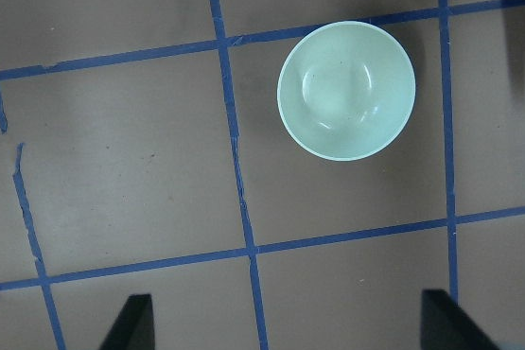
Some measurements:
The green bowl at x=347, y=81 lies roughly 36 cm from the fingertips.
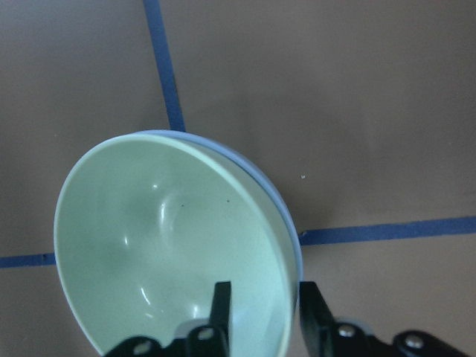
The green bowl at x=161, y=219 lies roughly 9 cm from the fingertips.
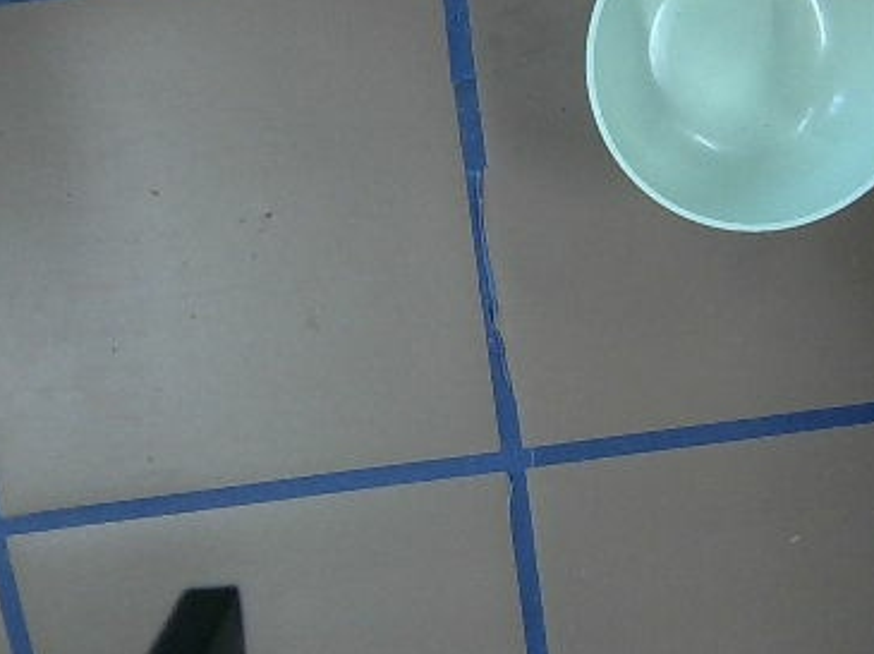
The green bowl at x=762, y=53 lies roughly 36 cm from the fingertips.
